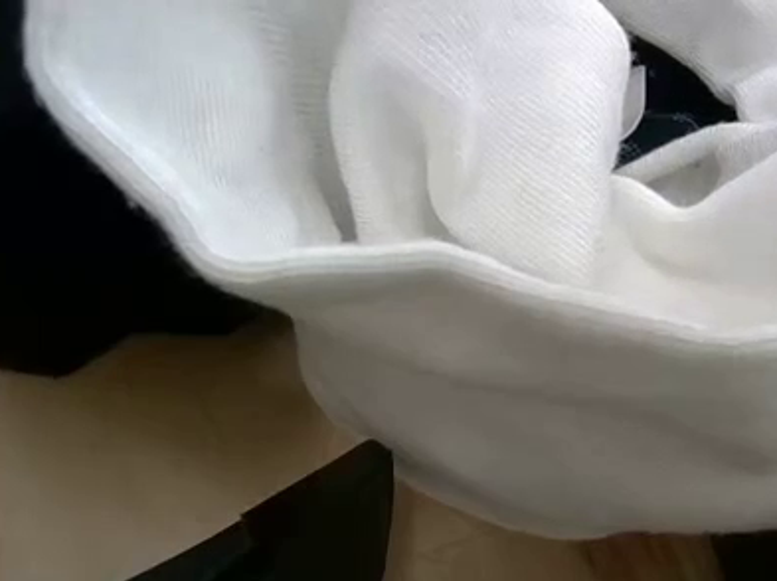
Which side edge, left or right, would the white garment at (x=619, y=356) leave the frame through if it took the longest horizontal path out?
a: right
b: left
b
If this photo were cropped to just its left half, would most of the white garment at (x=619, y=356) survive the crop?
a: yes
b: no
b
